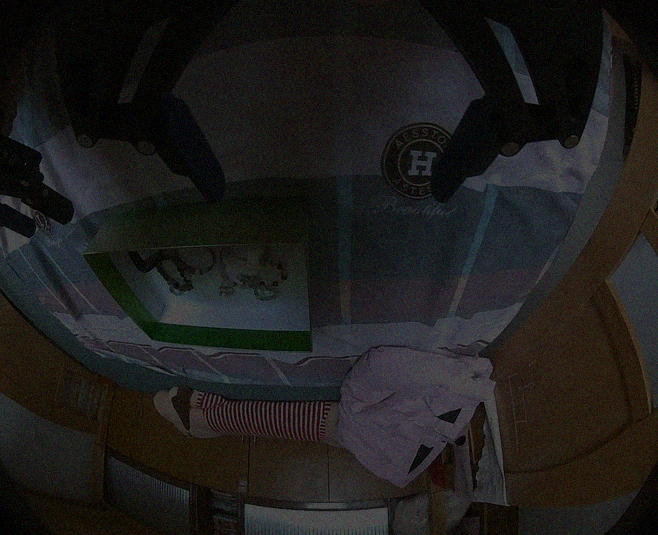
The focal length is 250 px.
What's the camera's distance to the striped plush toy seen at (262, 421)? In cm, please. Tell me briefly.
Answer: 84.2 centimetres or so.
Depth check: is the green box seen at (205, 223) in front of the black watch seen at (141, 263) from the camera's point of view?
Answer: Yes
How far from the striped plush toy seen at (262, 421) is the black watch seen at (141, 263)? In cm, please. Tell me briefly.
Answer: Looks like 81.6 centimetres.
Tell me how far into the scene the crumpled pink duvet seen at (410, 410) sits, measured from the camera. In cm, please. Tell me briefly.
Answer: It's about 49.7 centimetres away.
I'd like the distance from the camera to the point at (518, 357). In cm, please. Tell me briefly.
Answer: 43.2 centimetres from the camera.
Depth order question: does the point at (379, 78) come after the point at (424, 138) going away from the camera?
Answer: No
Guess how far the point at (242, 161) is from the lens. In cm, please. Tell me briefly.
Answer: Depth: 20.8 centimetres.
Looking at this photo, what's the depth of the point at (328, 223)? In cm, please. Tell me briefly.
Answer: About 26.8 centimetres.
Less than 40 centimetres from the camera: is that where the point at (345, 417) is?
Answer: No
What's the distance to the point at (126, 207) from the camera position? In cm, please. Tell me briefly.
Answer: The camera is 22.8 centimetres from the point at (126, 207).
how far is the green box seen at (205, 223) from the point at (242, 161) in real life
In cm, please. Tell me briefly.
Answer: My estimate is 6.7 centimetres.
